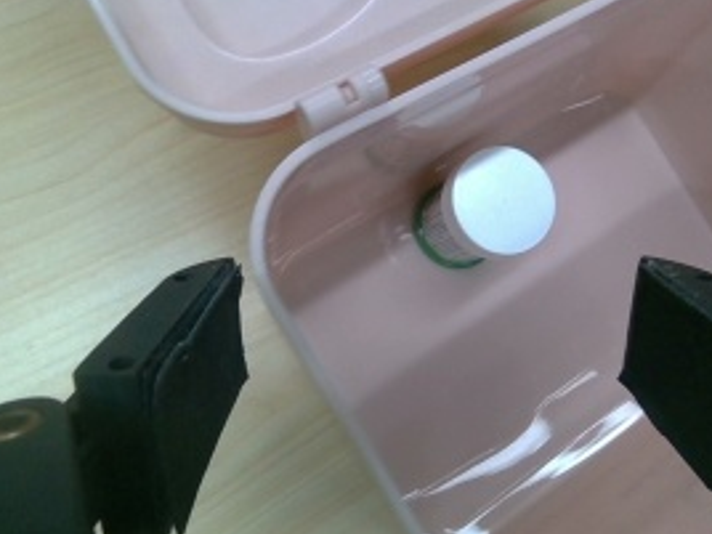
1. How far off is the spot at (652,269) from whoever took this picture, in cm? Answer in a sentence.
In this image, the depth of the spot at (652,269) is roughly 9.1 centimetres.
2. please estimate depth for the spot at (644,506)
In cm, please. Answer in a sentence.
The distance from the camera to the spot at (644,506) is 26.0 centimetres.
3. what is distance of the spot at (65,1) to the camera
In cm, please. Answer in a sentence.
Seen from the camera, the spot at (65,1) lies at a depth of 24.4 centimetres.
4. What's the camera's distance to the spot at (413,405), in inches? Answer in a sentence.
The spot at (413,405) appears at a camera distance of 9.6 inches.
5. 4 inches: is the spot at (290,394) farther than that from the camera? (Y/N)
Y.
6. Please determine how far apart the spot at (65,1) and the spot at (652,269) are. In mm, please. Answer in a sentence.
The estimated distance from the spot at (652,269) to the spot at (65,1) is 256 millimetres.
